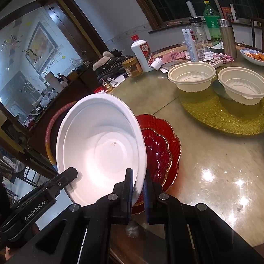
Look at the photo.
Let me know the depth of the stacked red plates @ (159, 150). Reply in plain English. Answer: The camera is separated from the stacked red plates @ (159, 150) by 212 mm.
Need to know the nearer one: the point at (225, 219) or the point at (185, 160). Reply in plain English. Answer: Looking at the point at (225, 219) and the point at (185, 160), what sits nearer the lens is the point at (225, 219).
How much depth separates the point at (231, 136) from the point at (85, 38)? Reply in plain English. Answer: The depth of the point at (85, 38) minus the depth of the point at (231, 136) comes out to 1006 mm.
How far from the camera would you say the point at (155, 137) is? Reply in plain English. Answer: From the viewpoint of this photo, the point at (155, 137) is 231 mm away.
ok so the point at (63, 184) and the point at (75, 150), which one is further away from the camera in this shot
Reply in plain English. Answer: As for the point at (63, 184) and the point at (75, 150), the farther away is the point at (75, 150).
